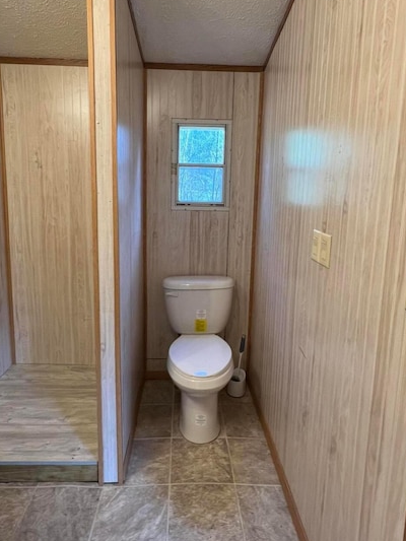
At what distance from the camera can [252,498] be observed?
1.67 m

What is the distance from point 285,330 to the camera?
169 cm

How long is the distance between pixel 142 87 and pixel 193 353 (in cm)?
171

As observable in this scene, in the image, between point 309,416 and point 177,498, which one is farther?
point 177,498

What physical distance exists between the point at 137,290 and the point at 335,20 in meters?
1.66

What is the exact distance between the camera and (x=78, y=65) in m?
2.13

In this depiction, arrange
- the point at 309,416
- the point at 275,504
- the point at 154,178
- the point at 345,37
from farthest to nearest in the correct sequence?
1. the point at 154,178
2. the point at 275,504
3. the point at 309,416
4. the point at 345,37

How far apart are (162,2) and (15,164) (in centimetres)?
141

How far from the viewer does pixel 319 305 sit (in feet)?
4.16

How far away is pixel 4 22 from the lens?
5.62 ft

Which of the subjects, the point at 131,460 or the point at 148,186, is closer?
the point at 131,460

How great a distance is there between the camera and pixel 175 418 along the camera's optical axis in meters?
2.21

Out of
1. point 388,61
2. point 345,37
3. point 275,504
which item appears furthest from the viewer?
point 275,504

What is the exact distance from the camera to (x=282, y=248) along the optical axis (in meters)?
1.74

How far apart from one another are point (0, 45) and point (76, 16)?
64 centimetres

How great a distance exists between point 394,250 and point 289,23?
1394 mm

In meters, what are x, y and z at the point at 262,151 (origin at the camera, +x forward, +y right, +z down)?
(2.24, 0.40, -0.81)

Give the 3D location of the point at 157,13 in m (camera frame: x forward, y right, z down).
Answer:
(1.65, -0.24, -1.35)

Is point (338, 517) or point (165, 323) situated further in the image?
point (165, 323)

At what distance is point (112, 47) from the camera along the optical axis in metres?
1.26

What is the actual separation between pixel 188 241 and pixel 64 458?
1440 mm

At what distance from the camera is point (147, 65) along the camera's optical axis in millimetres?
2167

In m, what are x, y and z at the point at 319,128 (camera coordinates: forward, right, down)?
(1.25, 0.44, -0.54)
